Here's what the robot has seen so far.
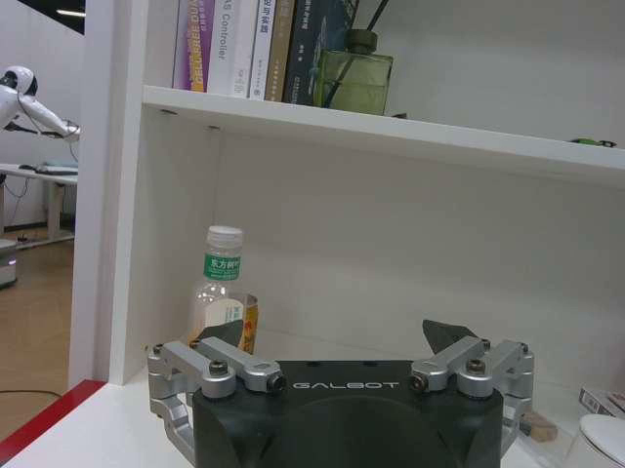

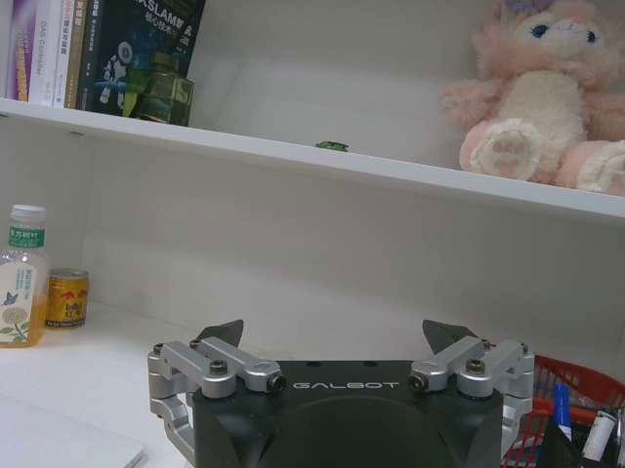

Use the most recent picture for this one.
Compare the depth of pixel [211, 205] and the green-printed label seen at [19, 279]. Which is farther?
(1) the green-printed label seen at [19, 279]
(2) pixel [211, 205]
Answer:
2
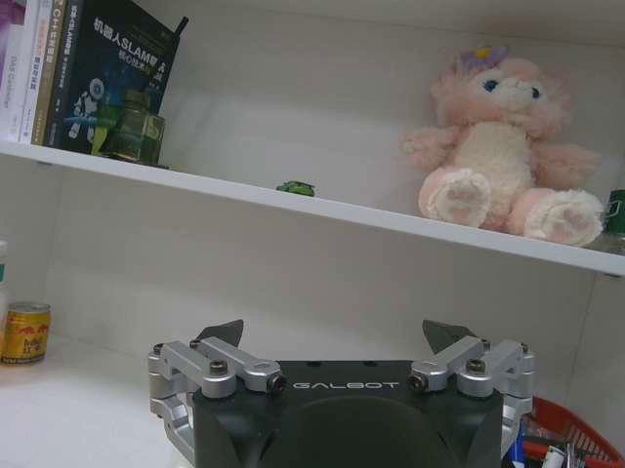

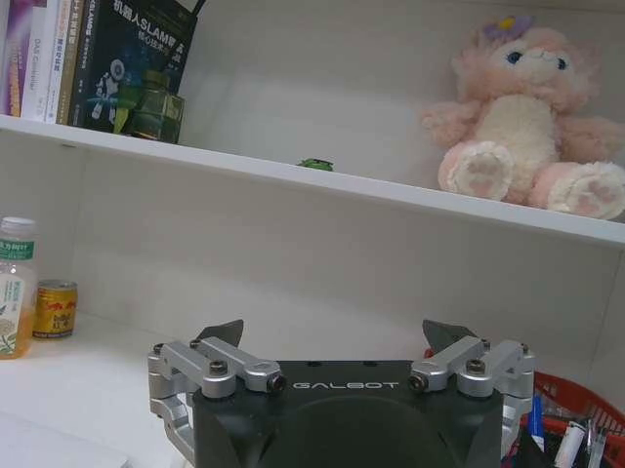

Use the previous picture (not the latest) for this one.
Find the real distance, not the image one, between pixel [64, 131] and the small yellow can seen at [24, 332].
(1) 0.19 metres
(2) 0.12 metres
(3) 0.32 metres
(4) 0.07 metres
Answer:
3
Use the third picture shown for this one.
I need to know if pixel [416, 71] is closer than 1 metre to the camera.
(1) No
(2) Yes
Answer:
2
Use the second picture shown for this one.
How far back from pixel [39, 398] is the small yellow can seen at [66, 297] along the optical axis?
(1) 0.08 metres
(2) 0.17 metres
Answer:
2
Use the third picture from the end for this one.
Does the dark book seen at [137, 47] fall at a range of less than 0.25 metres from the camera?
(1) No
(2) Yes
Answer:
1
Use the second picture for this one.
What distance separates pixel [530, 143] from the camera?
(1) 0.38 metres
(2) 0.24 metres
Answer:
1
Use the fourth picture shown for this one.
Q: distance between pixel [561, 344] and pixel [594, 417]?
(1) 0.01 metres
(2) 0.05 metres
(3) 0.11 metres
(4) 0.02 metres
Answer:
3
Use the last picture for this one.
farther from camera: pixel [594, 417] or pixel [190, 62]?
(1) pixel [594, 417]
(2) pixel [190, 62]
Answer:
2
